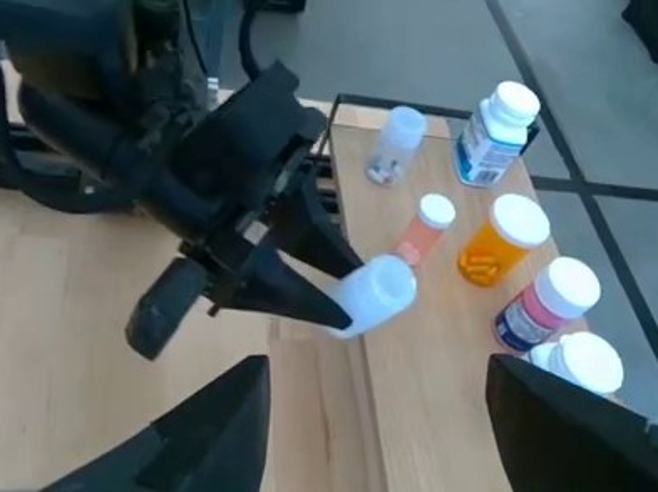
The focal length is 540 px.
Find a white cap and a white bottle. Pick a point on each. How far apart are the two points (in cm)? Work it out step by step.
White cap: at (518, 216), depth ~ 39.1 cm
White bottle: at (491, 141), depth ~ 44.8 cm
Offset in the image plane ~ 7.1 cm
Depth offset = 44.8 - 39.1 = 5.7 cm
Total distance = sqrt(offset in the image plane**2 + depth offset**2) = sqrt(7.1**2 + 5.7**2) = 9.1 cm
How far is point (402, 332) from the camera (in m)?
0.392
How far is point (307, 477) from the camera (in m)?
0.465
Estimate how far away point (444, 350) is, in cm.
39.2
